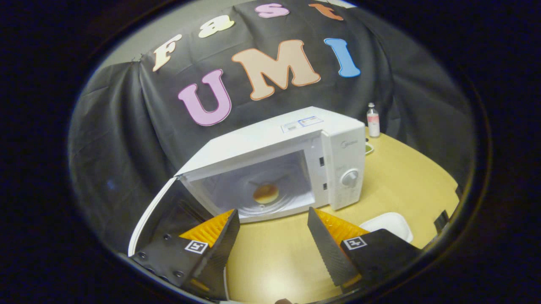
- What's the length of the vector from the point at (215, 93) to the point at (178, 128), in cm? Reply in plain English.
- Between the point at (215, 93) and the point at (178, 128), the distance is 28.5 cm.
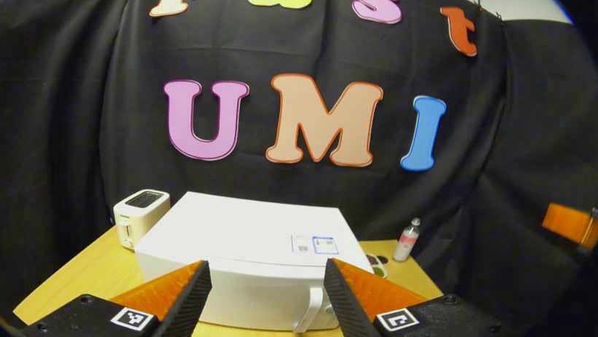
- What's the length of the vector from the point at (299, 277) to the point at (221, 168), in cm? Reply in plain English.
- Between the point at (299, 277) and the point at (221, 168), the distance is 55.5 cm.
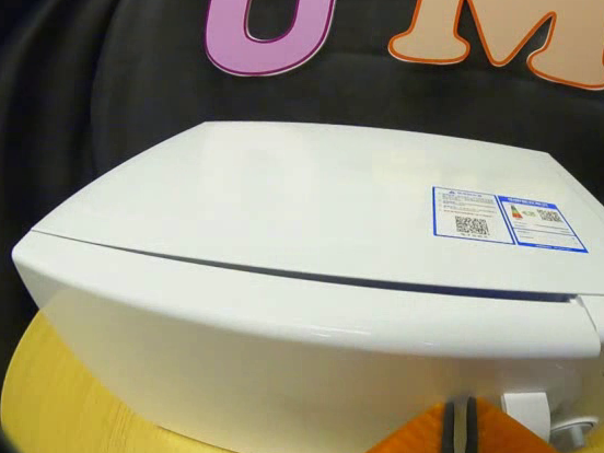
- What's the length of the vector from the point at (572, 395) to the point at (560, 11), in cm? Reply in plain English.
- Between the point at (572, 395) and the point at (560, 11), the distance is 57.1 cm.
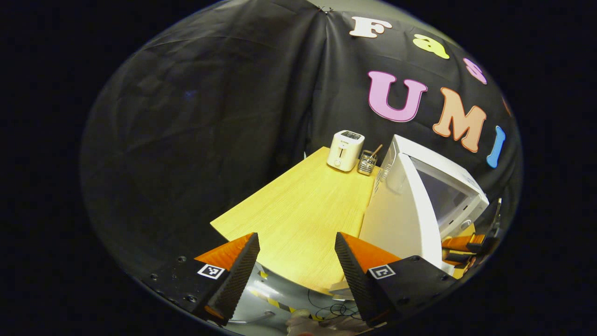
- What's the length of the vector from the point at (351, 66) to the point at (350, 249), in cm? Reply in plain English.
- Between the point at (351, 66) and the point at (350, 249), the distance is 98.4 cm.
